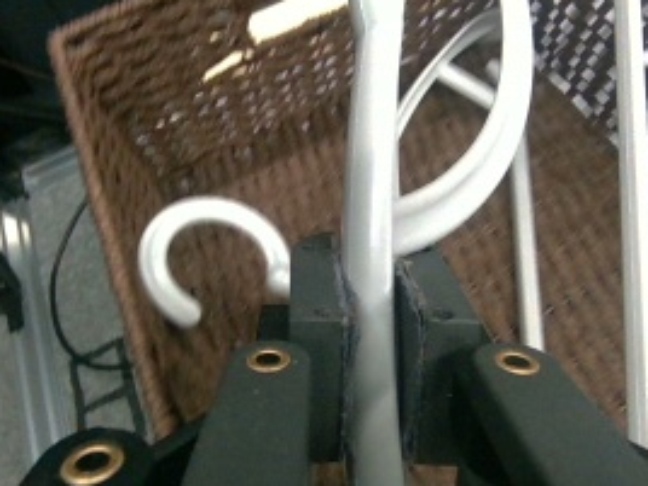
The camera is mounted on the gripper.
For the spot at (44, 59) and the basket located at (165, 88), whose distance to the camera is larger? Answer: The spot at (44, 59)
camera to the spot at (30, 139) distance pls Answer: Roughly 114.4 cm
depth from camera for the spot at (567, 90) Answer: Roughly 31.6 cm
What is the direct line distance between the spot at (30, 139) and the basket located at (165, 88)? Answer: Roughly 104.9 cm
From the camera, how far is the spot at (429, 262)? Answer: Roughly 9.7 cm
How much is the distance from the spot at (8, 383) to the spot at (467, 143)? Answer: Roughly 98.0 cm
